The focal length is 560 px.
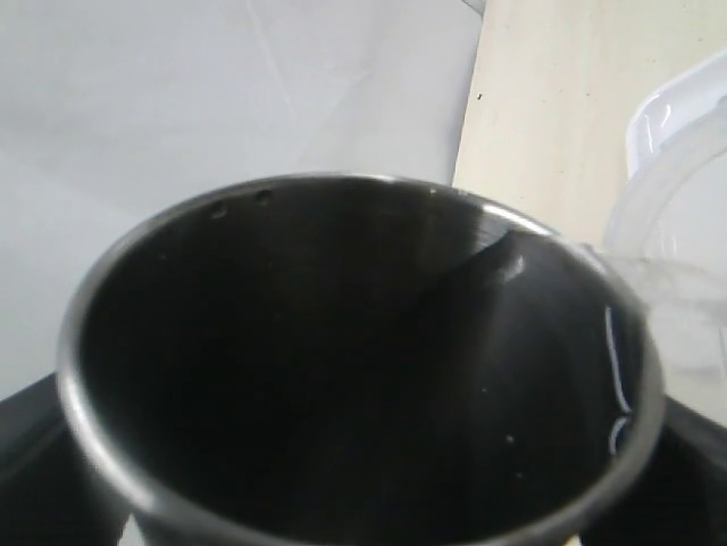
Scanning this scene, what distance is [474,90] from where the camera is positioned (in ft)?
2.045

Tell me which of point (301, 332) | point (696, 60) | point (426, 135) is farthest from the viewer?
point (426, 135)

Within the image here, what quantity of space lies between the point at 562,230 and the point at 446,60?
0.319 metres

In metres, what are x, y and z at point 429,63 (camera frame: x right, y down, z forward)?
(0.077, -0.206, 0.629)

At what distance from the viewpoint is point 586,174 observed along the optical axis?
406 millimetres

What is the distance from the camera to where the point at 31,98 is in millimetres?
403

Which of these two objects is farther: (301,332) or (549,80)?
(549,80)

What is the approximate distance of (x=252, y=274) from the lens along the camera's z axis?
12.3cm

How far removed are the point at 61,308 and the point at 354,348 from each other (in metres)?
0.299

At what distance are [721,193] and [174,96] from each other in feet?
1.284

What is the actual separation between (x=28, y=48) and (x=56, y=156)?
0.087m

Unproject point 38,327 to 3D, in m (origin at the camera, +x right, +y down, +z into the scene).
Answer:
(-0.204, 0.050, 0.357)

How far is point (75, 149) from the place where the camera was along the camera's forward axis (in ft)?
1.335

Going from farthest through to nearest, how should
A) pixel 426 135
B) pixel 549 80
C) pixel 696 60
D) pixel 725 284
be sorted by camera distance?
pixel 426 135, pixel 549 80, pixel 696 60, pixel 725 284

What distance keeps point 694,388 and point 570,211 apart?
16.1 cm

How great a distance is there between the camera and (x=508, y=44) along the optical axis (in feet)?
1.963

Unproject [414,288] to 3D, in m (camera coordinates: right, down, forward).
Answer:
(0.013, 0.010, 0.132)

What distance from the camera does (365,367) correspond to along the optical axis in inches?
5.50

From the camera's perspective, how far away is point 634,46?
0.422 meters

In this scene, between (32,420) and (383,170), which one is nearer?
(32,420)

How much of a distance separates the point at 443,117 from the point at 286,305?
51.8cm

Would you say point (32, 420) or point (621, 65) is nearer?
point (32, 420)

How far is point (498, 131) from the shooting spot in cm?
53.9
